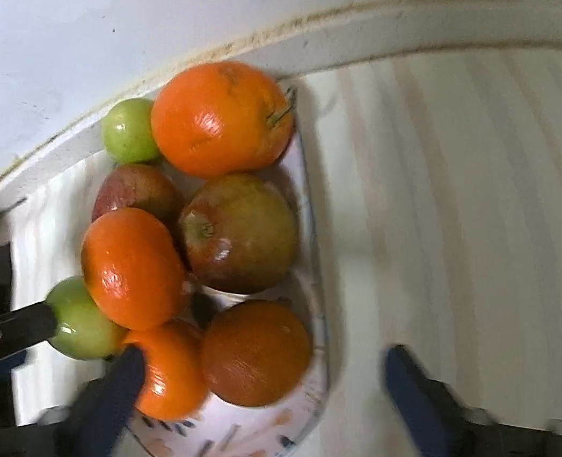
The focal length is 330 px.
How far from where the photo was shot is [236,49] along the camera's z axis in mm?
216

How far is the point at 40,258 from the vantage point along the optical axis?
295 mm

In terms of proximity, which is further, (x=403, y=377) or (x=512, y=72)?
(x=512, y=72)

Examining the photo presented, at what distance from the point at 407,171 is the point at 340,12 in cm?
12.1

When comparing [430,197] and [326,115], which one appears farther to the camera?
[326,115]

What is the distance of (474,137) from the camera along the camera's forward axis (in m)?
0.18

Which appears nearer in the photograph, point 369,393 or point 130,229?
point 130,229

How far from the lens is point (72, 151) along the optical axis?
0.940 feet

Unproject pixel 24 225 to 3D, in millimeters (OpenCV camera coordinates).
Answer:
(-318, -12, 325)

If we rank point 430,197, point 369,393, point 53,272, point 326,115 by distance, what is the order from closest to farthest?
point 369,393 < point 430,197 < point 326,115 < point 53,272

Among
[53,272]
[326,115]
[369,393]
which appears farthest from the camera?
[53,272]

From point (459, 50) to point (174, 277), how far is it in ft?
0.84

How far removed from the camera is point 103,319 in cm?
16.3

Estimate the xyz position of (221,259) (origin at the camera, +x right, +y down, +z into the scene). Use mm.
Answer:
(-27, 14, 151)

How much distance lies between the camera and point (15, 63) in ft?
0.57

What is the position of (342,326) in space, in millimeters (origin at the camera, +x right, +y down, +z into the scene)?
(36, 55, 182)

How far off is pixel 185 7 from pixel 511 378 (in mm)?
303

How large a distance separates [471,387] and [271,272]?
13.0 cm

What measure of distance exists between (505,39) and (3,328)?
371 millimetres

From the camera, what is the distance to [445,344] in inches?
6.29

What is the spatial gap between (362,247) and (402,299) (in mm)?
39

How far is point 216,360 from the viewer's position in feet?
0.47

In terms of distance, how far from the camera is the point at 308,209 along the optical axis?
184 mm
